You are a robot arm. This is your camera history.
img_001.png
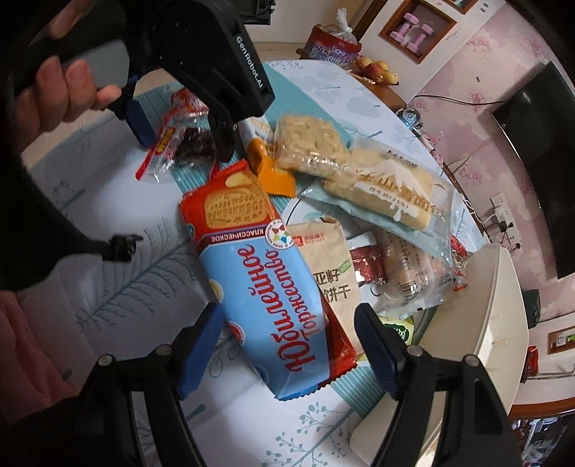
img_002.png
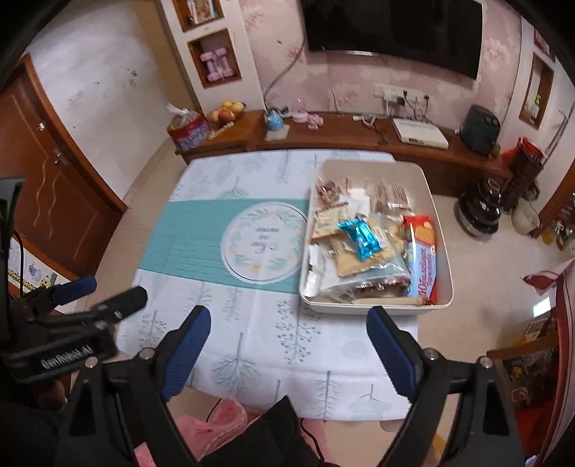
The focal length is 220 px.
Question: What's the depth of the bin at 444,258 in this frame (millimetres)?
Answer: About 300 millimeters from the camera.

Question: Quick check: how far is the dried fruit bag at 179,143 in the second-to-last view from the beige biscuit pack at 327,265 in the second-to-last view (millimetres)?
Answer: Around 172 millimeters.

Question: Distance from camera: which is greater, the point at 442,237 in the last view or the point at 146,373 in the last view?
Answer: The point at 442,237 in the last view is further away.

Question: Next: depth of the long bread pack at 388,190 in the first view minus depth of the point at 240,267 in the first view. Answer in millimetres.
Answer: It's 49 millimeters farther away.

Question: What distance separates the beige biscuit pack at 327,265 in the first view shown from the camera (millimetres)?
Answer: About 174 millimeters from the camera.

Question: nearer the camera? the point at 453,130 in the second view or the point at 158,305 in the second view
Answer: That would be the point at 158,305 in the second view.

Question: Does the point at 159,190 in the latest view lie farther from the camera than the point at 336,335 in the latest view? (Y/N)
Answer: Y

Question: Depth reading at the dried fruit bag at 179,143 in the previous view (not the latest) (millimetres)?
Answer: It's about 168 millimeters away.

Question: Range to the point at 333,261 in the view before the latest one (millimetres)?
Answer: That's 176 millimeters.

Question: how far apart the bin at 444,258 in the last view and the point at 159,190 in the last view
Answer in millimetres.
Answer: About 2128 millimeters apart.

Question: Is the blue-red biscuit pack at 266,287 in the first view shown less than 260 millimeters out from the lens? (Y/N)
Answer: Y

